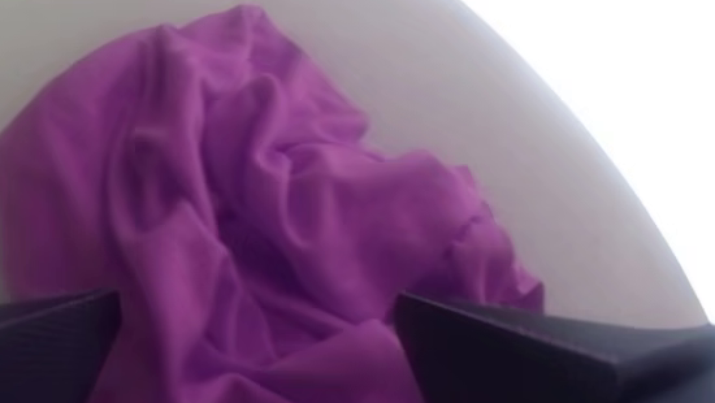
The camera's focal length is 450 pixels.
the spot at pixel (516, 367) depth ... 6.6 centimeters
farther from viewpoint the spot at pixel (502, 135) vs the spot at pixel (264, 109) ... the spot at pixel (502, 135)
depth reading for the spot at pixel (332, 38) ... 26.1 centimeters
